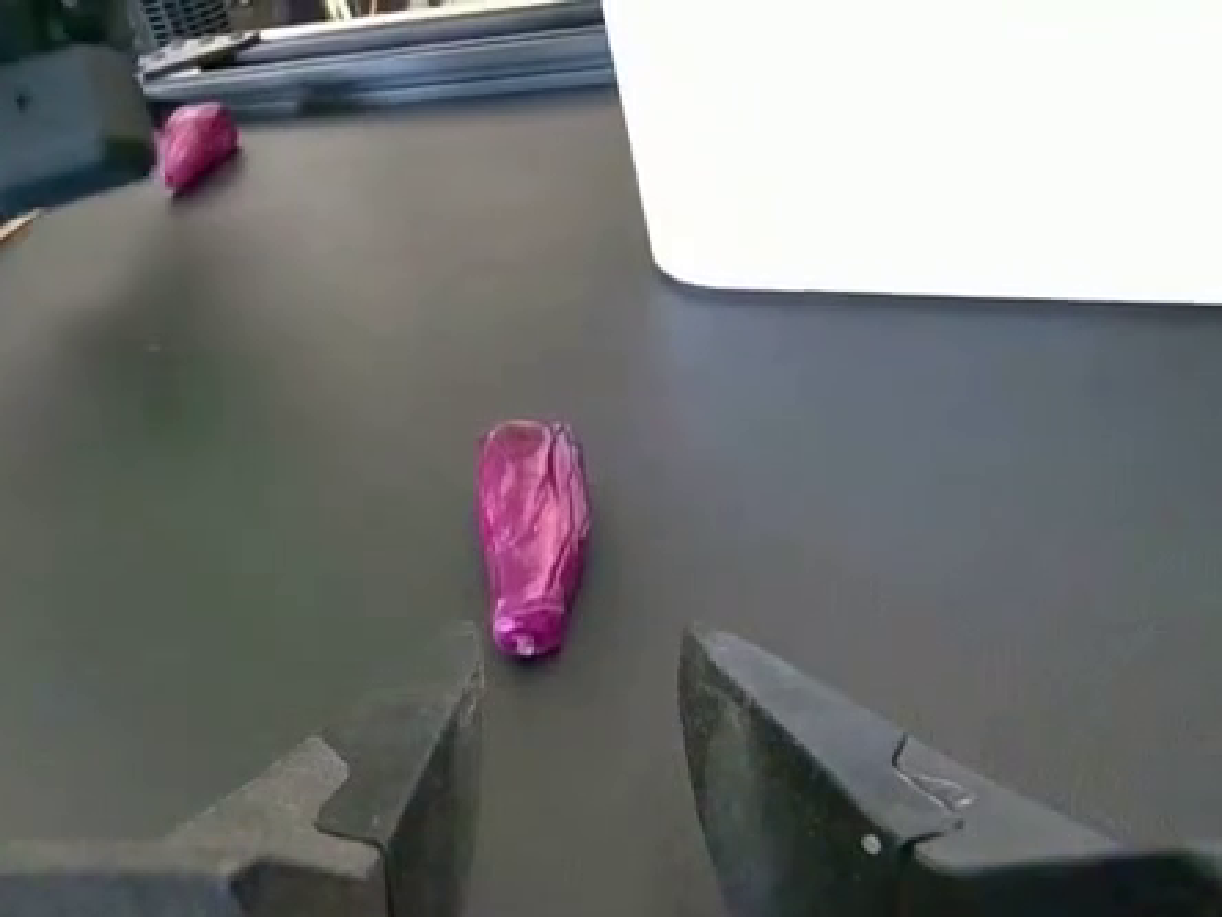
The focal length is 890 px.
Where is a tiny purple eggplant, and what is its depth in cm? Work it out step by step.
Pixel: (529, 532)
Edge pixels: (480, 539), (587, 539)
Size in pixels = 587 - 480 = 107 px
Actual size ≈ 2.0 cm
Depth = focal length * actual size / size in pixels = 890 * 2.0 / 107 = 16.6 cm
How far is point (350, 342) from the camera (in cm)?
25.3
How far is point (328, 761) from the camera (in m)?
0.070
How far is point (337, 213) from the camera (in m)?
0.324
